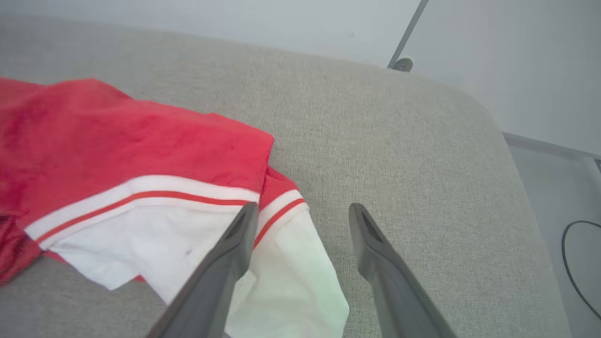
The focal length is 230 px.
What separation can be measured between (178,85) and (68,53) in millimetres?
150

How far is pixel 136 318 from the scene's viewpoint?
160 mm

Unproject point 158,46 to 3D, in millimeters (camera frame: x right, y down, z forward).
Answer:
(-182, -159, 298)

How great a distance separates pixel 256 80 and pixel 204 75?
62 millimetres

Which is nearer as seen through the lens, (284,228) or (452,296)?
(284,228)

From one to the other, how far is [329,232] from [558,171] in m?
1.17

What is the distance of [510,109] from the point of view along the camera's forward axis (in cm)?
69.5

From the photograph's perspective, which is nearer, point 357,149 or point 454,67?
point 357,149

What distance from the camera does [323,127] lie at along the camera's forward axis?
0.867ft

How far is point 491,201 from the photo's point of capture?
25.9 centimetres

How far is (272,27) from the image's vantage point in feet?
1.53

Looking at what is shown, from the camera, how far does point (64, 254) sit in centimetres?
14.4

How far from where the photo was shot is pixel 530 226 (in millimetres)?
253

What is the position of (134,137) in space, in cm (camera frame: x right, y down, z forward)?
(-10.5, -2.0, 14.8)

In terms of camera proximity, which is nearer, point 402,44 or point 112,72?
point 112,72

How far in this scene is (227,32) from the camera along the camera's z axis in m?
0.48

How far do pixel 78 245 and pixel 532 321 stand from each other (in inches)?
14.64

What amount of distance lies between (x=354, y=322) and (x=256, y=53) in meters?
0.33

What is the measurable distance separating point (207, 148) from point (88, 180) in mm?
77

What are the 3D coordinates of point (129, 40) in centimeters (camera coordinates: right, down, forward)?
(-22.3, -16.9, 29.8)

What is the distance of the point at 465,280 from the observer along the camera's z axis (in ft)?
0.69

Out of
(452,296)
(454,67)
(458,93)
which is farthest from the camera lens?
(454,67)

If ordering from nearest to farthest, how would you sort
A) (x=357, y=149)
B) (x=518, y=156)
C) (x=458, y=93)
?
(x=357, y=149), (x=458, y=93), (x=518, y=156)
